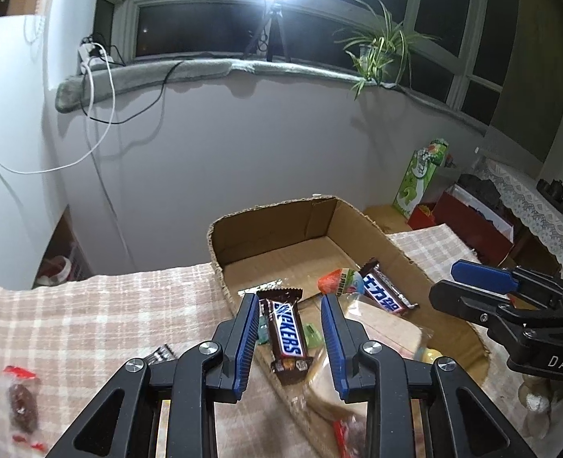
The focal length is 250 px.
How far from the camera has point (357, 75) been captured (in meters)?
0.59

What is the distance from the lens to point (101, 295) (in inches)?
8.09

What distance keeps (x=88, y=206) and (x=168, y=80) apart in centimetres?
39.0

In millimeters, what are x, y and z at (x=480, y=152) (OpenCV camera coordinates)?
(888, -352, 824)

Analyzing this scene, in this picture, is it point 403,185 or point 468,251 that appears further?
point 403,185

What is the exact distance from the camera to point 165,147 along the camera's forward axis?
0.52m

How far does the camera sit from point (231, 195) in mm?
662

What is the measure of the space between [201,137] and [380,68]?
0.45 meters

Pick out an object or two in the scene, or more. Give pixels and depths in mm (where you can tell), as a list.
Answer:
- red-ended packet (20, 400)
- green carton (418, 176): 768 mm
- cardboard box (254, 231): 261 mm
- round jelly cup (341, 281): 238 mm

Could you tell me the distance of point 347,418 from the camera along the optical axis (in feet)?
0.40

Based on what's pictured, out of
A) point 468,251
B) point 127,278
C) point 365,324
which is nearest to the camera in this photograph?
point 365,324

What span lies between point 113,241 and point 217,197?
34.9 cm

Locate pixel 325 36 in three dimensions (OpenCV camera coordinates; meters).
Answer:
(0.111, -0.518, 0.516)

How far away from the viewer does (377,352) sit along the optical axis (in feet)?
0.23

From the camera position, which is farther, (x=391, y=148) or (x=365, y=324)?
(x=391, y=148)

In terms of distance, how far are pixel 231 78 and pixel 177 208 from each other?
1.171ft

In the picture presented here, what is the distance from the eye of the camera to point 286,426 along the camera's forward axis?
0.15 meters

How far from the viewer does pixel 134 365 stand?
64 millimetres
